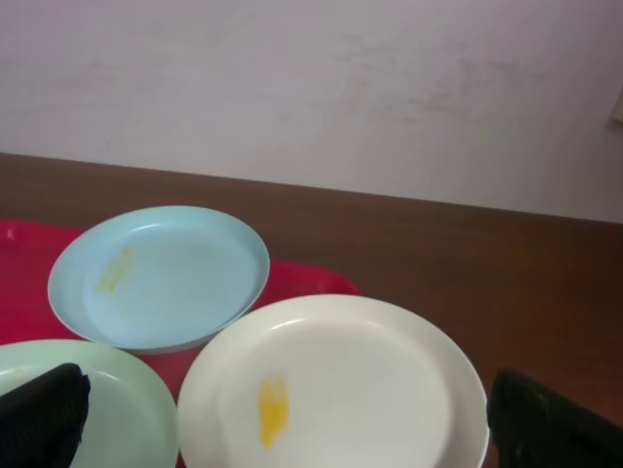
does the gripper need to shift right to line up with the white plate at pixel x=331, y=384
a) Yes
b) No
a
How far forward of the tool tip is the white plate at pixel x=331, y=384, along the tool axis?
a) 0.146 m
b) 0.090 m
a
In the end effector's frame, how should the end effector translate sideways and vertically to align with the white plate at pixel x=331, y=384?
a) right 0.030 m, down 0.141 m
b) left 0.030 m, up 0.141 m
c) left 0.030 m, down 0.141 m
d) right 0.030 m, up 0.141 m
a
